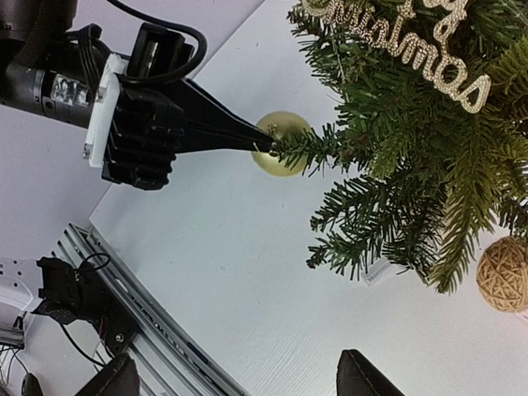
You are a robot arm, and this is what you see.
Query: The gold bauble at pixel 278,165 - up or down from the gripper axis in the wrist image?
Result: up
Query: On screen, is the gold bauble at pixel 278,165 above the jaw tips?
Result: yes
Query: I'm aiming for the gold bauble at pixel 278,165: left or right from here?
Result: right
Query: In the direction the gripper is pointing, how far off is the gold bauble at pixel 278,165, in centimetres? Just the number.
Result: 16.2
